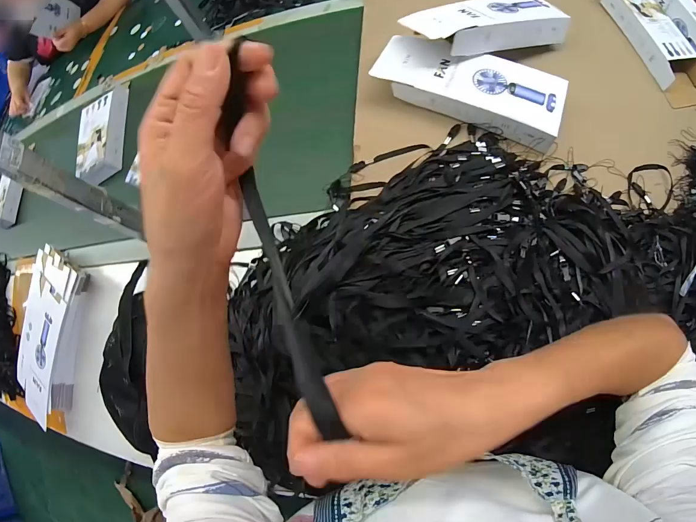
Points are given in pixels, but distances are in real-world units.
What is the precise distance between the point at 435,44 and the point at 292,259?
0.35 m

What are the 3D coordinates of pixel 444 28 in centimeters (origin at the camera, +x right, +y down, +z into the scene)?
(11.6, -28.3, 37.7)

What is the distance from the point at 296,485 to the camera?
42.2 centimetres

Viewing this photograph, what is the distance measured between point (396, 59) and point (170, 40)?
62.7cm

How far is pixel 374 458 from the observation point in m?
0.15

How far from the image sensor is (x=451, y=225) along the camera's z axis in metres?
0.39

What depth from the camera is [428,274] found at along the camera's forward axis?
36.5 centimetres

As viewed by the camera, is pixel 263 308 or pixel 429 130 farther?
pixel 429 130

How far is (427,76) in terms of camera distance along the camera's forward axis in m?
0.42

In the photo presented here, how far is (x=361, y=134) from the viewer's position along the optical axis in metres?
0.48

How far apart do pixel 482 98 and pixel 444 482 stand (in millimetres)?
419

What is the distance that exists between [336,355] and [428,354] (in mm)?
84

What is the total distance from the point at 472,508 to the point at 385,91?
503 mm

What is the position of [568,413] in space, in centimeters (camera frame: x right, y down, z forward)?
(22.7, 16.5, 31.5)

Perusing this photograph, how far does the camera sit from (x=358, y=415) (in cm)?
16.0

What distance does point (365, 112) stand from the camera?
1.605 ft

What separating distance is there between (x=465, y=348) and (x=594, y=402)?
167mm

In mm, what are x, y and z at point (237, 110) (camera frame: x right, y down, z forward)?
(-54, -71, 163)

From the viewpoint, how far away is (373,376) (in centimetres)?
17.5
